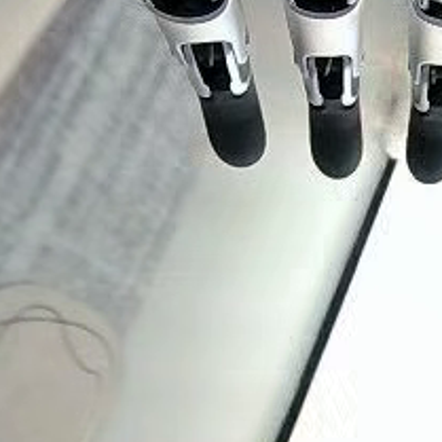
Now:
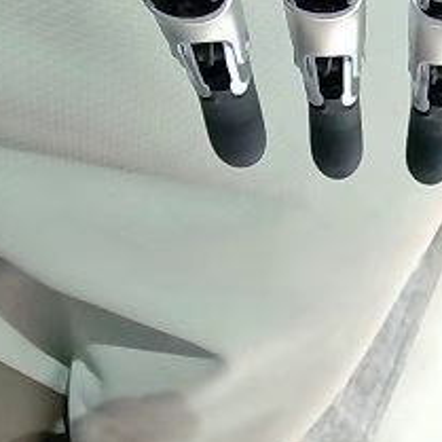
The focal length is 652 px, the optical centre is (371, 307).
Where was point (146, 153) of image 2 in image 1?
out of view
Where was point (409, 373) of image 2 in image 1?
[188, 226]
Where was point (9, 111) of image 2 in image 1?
out of view
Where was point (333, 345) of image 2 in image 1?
out of view
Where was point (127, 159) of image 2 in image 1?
out of view
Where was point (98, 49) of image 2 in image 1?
out of view
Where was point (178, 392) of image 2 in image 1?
out of view
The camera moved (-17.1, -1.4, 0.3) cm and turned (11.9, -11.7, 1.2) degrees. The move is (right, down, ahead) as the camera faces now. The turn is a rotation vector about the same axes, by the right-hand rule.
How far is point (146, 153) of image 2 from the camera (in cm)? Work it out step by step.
In image 1: out of view, so can't triangulate
Estimated depth ≈ 27.4 cm
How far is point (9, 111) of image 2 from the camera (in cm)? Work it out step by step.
In image 1: out of view, so can't triangulate
Estimated depth ≈ 24.5 cm
